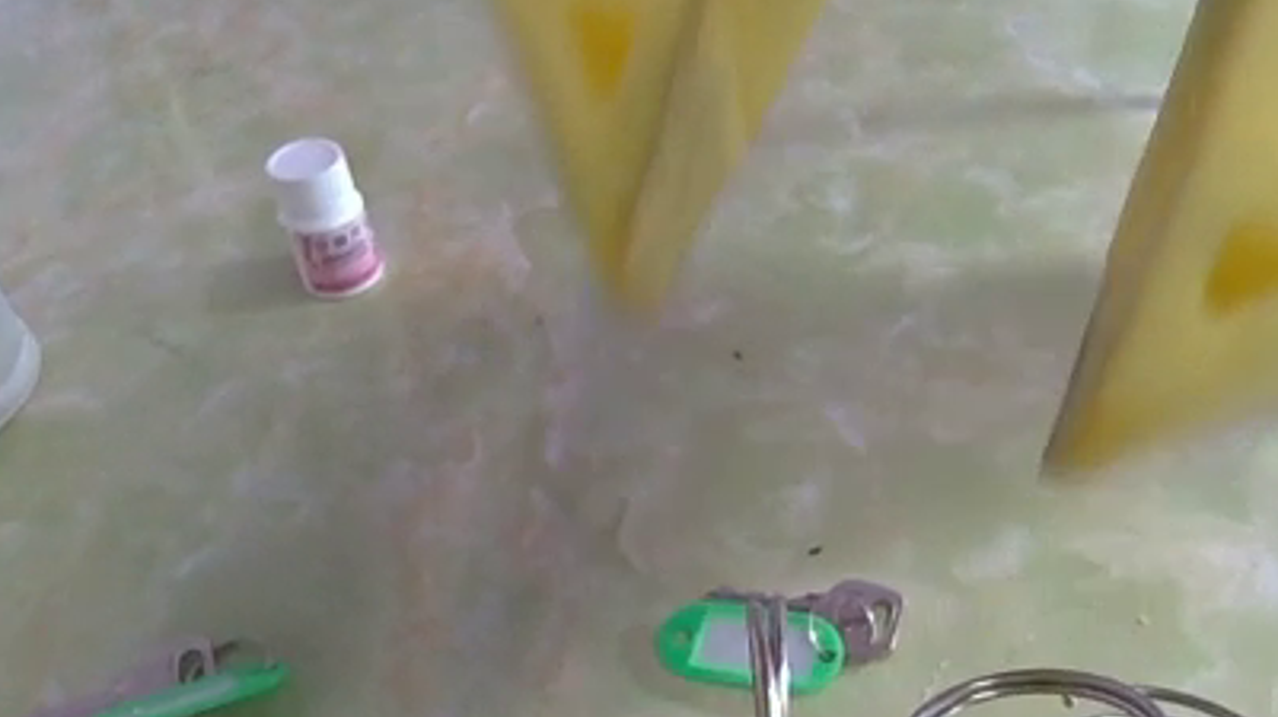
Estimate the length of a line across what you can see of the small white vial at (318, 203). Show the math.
True size: about 5.5 cm
Edge pixels: (299, 142), (348, 294)
Apparent size = sqrt((348 - 299)^2 + (294 - 142)^2) = 160 px
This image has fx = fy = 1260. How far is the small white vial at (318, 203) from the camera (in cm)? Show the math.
Depth = focal length * true size / apparent size = 1260 * 5.5 / 160 = 43.3 cm
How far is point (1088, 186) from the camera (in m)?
0.47
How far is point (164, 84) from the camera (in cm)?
56.4
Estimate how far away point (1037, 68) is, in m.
0.53
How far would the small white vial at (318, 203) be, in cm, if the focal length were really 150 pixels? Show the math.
Depth = focal length * true size / apparent size = 150 * 5.5 / 160 = 5.2 cm
